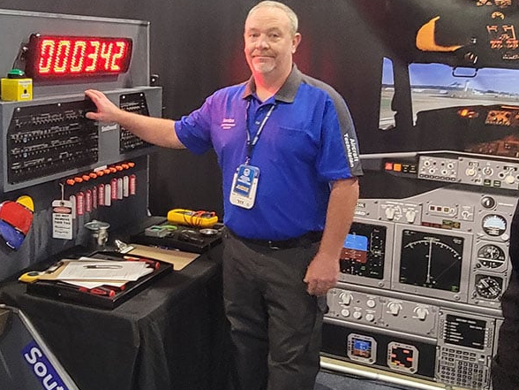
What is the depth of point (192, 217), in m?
2.99
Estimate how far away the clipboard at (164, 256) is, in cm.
263.7
